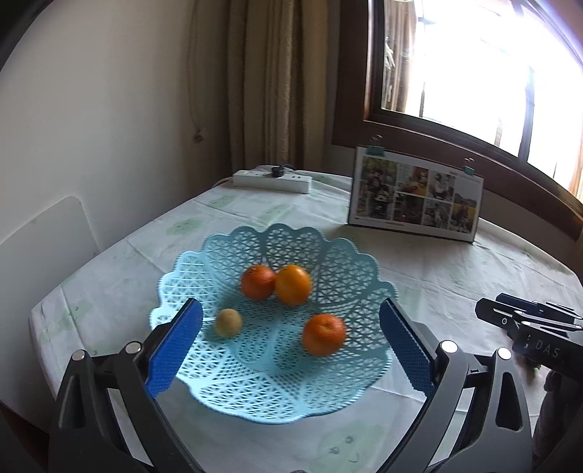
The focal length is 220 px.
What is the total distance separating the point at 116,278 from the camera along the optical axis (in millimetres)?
244

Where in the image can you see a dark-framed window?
[474,73]

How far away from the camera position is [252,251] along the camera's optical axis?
0.267m

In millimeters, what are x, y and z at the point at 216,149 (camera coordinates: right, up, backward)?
(-287, 347, -797)

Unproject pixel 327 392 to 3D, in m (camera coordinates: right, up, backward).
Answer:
(0.027, -0.110, -0.130)

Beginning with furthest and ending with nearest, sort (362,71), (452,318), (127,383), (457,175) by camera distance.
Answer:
(362,71), (457,175), (452,318), (127,383)

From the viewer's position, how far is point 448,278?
0.276 m

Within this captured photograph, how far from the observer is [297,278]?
0.218 m

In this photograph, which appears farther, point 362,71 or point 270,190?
point 362,71

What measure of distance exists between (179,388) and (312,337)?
0.423 ft

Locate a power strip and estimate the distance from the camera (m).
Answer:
[272, 178], 0.502 m

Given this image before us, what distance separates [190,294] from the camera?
0.207 metres

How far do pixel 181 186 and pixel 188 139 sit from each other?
17.2 centimetres

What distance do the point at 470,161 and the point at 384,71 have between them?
24.52 inches

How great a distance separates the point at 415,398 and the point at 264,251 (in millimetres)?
235

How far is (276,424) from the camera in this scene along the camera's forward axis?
0.093m

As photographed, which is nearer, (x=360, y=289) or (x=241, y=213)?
(x=360, y=289)

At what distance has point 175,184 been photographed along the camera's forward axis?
2.278 feet

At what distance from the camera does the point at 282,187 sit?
0.503 metres
